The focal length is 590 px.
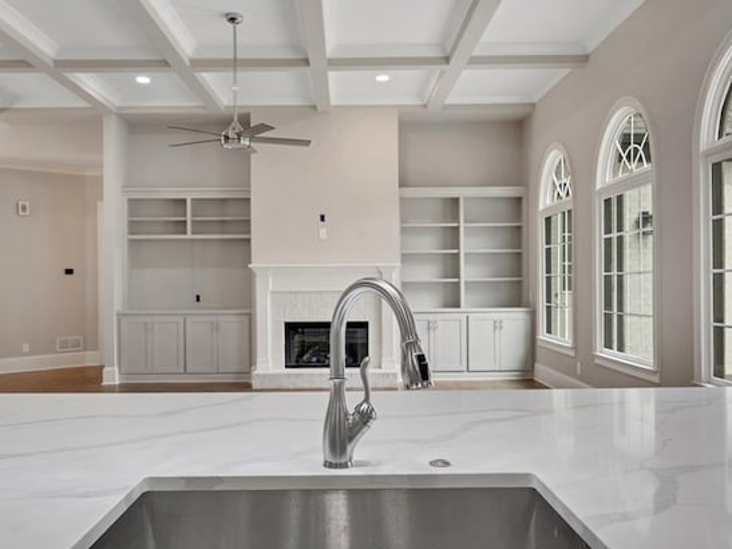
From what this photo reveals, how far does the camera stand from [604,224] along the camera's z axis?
5.13 m

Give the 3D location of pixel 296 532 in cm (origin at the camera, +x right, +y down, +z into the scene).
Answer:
(-10, 38, 86)

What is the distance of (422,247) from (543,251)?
56.7 inches

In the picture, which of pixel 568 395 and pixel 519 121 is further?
pixel 519 121

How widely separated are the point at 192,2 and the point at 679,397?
4140mm

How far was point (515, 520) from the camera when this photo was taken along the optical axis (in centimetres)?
88

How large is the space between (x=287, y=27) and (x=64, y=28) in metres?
1.77

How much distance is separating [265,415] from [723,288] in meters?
3.27

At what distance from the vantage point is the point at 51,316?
7793 mm

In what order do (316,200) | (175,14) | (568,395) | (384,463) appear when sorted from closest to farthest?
1. (384,463)
2. (568,395)
3. (175,14)
4. (316,200)

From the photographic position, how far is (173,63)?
5028 mm

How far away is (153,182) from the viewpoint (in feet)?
23.4

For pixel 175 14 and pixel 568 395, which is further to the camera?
pixel 175 14

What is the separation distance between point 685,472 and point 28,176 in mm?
8592

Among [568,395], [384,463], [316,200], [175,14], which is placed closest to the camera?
[384,463]

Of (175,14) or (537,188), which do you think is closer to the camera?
(175,14)

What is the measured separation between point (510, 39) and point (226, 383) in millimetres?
4598

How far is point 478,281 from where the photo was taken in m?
7.25

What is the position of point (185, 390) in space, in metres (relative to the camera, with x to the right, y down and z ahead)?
(-1.98, 1.27, 6.34)

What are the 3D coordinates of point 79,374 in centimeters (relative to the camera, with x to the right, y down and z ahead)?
(-362, 126, 725)

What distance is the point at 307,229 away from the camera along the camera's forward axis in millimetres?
6592

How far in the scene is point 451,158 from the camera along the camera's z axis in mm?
7304

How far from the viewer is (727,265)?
11.5 ft
